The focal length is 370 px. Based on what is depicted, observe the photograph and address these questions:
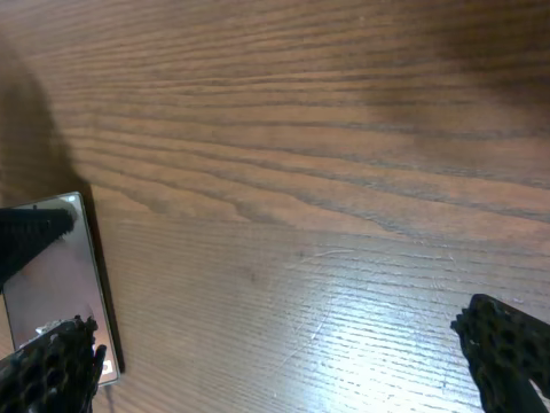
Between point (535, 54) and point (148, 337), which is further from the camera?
point (148, 337)

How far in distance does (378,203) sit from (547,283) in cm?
8.4

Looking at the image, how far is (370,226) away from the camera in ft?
0.681

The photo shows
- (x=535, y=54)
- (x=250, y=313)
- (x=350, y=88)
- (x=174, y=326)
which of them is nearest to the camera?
(x=535, y=54)

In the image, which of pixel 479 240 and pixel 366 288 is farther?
pixel 366 288

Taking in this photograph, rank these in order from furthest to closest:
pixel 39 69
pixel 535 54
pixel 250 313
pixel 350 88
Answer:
pixel 39 69
pixel 250 313
pixel 350 88
pixel 535 54

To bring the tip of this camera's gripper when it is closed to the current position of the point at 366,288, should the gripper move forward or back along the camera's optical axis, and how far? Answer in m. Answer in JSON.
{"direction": "forward", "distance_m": 0.116}

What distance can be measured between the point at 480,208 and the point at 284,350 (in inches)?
5.57

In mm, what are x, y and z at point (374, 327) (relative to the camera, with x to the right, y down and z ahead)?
(55, 68, 210)

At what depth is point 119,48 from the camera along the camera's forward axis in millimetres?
291

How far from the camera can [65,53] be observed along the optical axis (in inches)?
12.69

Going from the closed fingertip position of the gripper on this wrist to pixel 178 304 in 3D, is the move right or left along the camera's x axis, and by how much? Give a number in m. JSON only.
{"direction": "left", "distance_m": 0.070}

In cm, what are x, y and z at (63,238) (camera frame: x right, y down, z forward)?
(-18.0, 2.7, 30.9)

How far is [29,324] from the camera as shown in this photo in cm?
31.3

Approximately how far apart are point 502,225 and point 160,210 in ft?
0.719

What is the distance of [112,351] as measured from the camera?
306 mm

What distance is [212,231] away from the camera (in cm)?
25.8

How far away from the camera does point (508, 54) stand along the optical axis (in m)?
0.174

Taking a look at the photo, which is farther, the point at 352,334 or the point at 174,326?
the point at 174,326

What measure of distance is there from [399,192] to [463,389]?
0.415 feet

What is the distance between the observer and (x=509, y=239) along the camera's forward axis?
0.178 meters

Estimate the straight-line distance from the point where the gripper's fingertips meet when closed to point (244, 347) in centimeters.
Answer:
16.9

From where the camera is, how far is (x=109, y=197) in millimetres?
306

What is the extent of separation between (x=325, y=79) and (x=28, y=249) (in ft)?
0.833

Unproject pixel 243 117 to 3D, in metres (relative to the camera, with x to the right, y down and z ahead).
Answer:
(-0.021, -0.058, 0.242)

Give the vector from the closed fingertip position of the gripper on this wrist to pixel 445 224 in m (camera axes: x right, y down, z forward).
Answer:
(0.089, -0.025, 0.095)

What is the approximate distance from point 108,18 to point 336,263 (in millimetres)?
263
